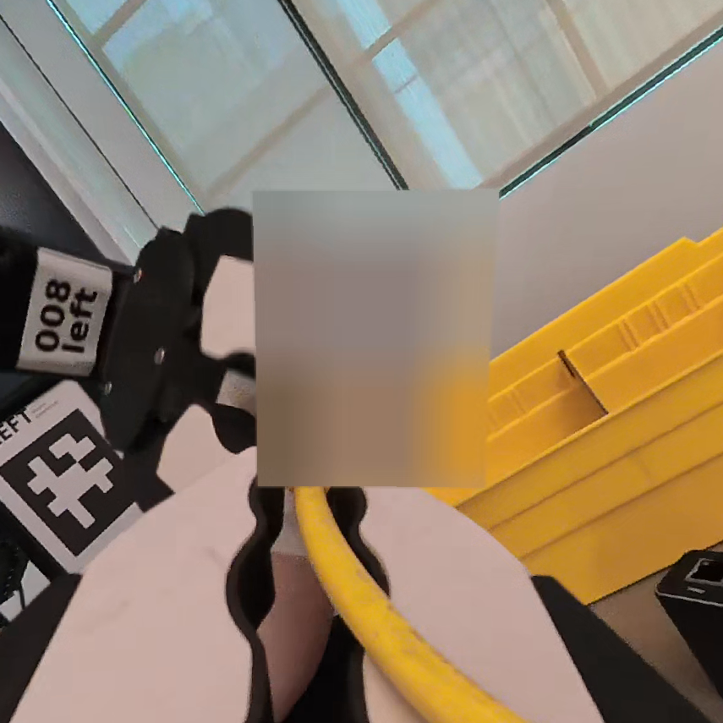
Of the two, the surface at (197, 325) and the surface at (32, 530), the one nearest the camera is the surface at (197, 325).
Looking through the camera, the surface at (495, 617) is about 84 millimeters away.
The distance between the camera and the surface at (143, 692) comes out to 70 millimeters.
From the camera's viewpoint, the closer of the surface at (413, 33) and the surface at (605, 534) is the surface at (605, 534).
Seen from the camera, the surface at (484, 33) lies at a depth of 2809 millimeters.
